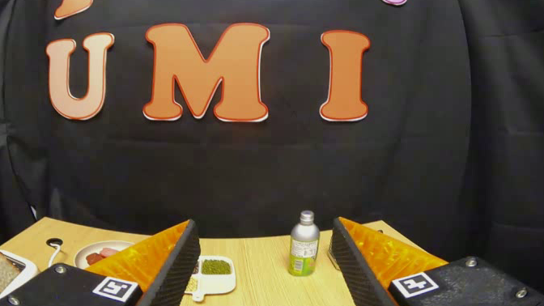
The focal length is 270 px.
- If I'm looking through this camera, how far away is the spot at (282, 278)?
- 562 mm
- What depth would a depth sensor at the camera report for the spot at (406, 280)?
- 75 mm
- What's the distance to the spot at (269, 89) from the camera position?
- 739 mm
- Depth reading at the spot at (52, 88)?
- 675 mm
